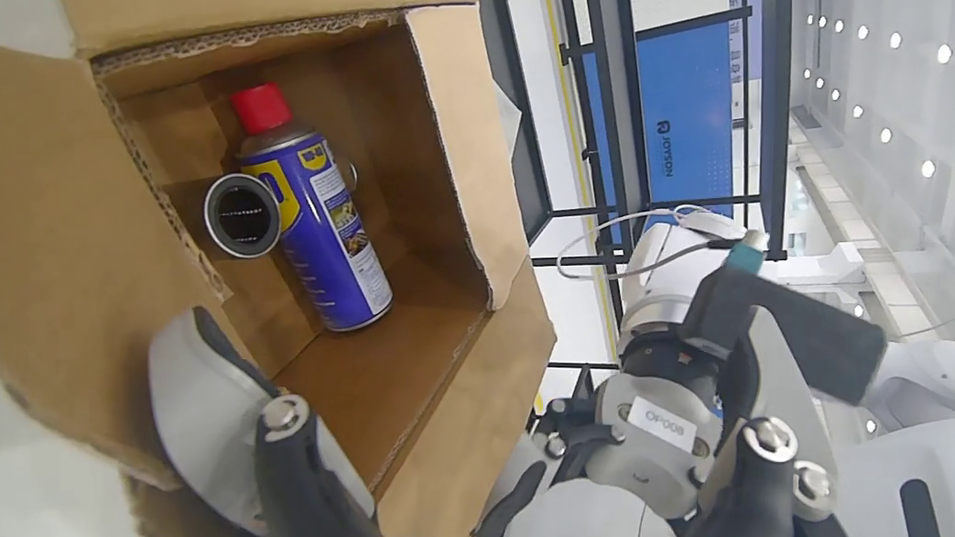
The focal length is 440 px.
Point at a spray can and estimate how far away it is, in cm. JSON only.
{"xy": [327, 246], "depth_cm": 34.0}
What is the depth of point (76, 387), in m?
0.118
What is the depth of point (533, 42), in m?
2.554
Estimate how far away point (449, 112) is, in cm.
31.1
